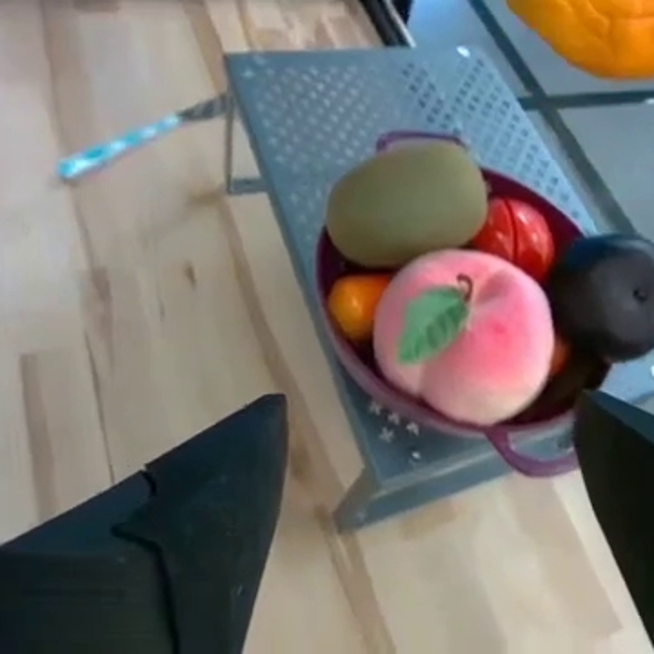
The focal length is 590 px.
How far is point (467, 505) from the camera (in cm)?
43.8
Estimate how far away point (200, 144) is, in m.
0.55
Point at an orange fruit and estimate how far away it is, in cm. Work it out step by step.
Position in the image: (358, 289)
Opposite edges: (343, 333), (364, 275)
Size in pixels = √((364 - 343)² + (333 - 275)²) = 62 px
Real size ≈ 2.7 cm
Depth = focal length · real size / size in pixels = 590 · 2.7 / 62 = 25.7 cm
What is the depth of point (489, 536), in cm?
43.1
